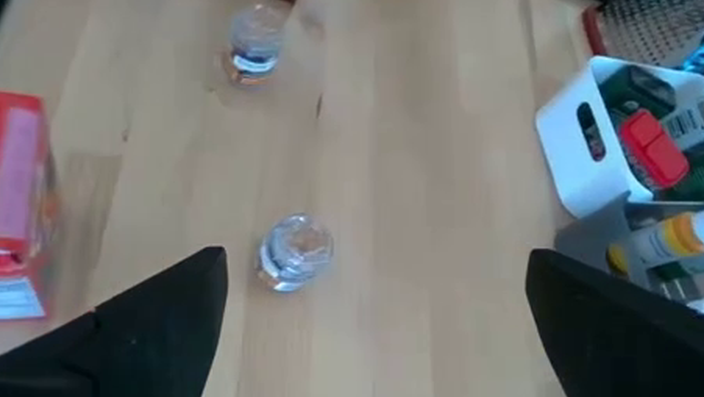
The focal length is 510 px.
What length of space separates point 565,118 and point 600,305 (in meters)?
0.442

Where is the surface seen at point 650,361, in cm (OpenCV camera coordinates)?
(4.2, 2.3, 7.3)

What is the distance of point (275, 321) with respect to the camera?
33.7 centimetres

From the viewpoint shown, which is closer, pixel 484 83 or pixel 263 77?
pixel 263 77

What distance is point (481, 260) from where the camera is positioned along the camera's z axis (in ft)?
1.404

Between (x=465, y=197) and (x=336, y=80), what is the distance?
15.2cm

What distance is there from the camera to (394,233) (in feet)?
1.320

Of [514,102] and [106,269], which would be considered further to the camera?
[514,102]

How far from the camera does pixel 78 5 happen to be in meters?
0.364

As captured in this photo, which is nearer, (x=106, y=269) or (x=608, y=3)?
(x=106, y=269)

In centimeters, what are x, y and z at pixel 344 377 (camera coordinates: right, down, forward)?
(-0.5, 11.9, 34.2)

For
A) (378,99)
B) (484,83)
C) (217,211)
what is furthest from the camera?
(484,83)

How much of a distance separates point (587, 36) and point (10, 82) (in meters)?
0.614

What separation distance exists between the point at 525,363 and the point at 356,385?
0.148m

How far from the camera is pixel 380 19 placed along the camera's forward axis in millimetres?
489

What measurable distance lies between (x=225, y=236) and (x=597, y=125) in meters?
0.334

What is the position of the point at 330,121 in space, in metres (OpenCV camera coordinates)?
(-0.018, -0.064, 0.418)

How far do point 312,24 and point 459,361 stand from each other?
30.9cm

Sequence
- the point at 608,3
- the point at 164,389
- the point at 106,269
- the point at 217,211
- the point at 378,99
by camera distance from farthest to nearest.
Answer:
the point at 608,3, the point at 378,99, the point at 217,211, the point at 106,269, the point at 164,389

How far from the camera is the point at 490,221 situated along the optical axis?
45.0 centimetres

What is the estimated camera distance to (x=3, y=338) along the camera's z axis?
0.271 meters

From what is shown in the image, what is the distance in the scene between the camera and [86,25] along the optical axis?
0.361 meters

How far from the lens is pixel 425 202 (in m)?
0.427
